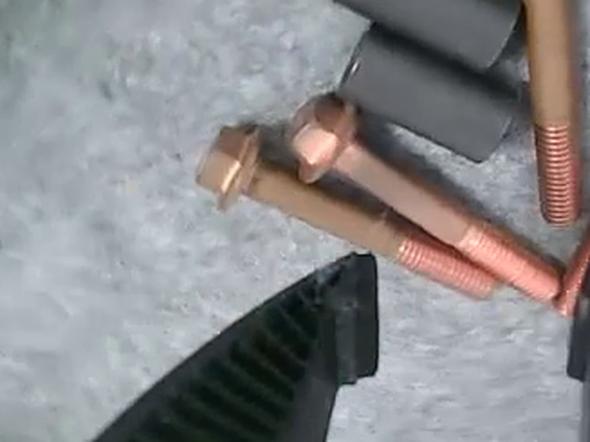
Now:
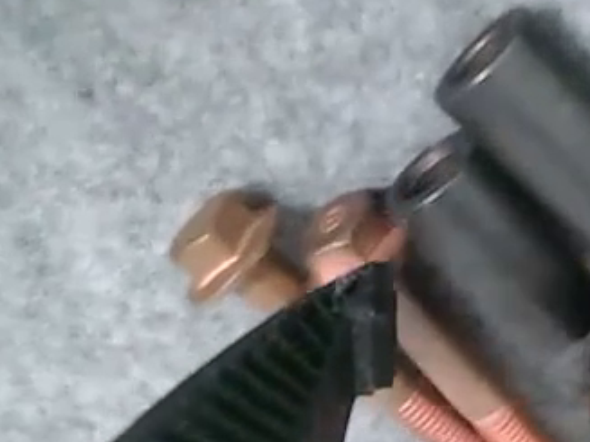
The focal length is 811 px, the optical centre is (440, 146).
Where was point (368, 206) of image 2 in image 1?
[321, 100]
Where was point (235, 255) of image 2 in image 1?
[237, 162]
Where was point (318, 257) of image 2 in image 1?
[298, 141]
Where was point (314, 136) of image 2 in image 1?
[270, 65]
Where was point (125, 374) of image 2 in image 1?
[199, 312]
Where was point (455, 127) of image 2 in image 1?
[366, 25]
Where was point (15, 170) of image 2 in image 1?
[74, 170]
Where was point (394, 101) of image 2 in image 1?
[315, 21]
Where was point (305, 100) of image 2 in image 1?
[255, 41]
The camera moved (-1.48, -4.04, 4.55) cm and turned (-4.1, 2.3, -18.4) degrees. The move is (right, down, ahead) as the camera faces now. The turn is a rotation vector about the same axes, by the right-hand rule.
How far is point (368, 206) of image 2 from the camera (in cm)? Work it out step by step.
Same point in image 1: (321, 100)
Lens distortion: small
Corrected for the turn = (321, 100) rotated by (4.1, -2.3, 18.4) degrees = (317, 1)
Shift in y = 1 - 206 = -205 px
Pixels from centre = 1 - 146 = -145 px
Depth = (focal length * move down - pixels from centre * move ahead) / shift = (811 * (-4.04) - (-145) * 4.55) / (-205) = (-3276.44 - (-659.75)) / (-205) = -2616.69 / (-205) = 12.8 cm
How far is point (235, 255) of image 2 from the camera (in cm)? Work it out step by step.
Same point in image 1: (237, 162)
Lens distortion: small
Corrected for the turn = (237, 162) rotated by (4.1, -2.3, 18.4) degrees = (216, 34)
Shift in y = 34 - 255 = -221 px
Pixels from centre = 34 - 146 = -112 px
Depth = (focal length * move down - pixels from centre * move ahead) / shift = (811 * (-4.04) - (-112) * 4.55) / (-221) = (-3276.44 - (-509.6)) / (-221) = -2766.84 / (-221) = 12.5 cm
